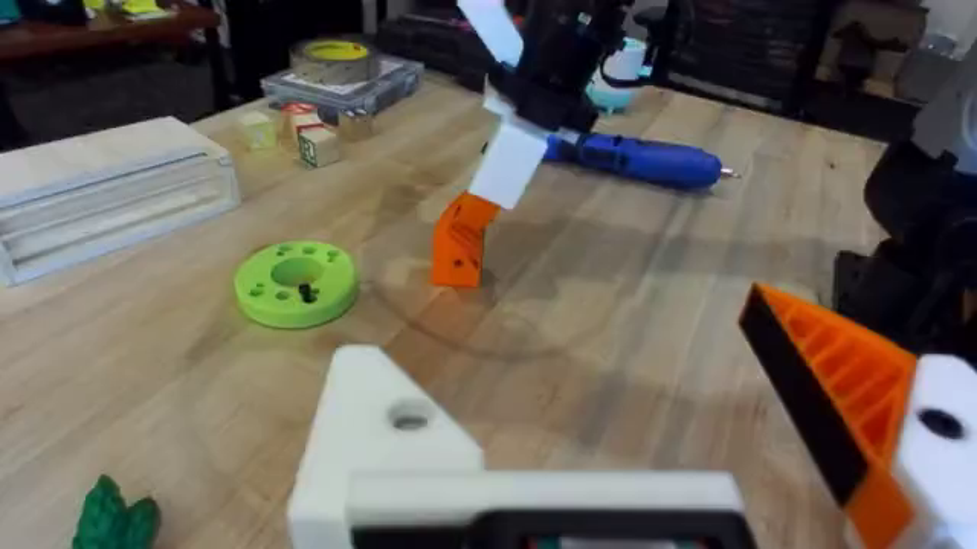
<question>Can you estimate how wide the lime-green disc actually is (cm)?</question>
<answer>8.7 cm</answer>
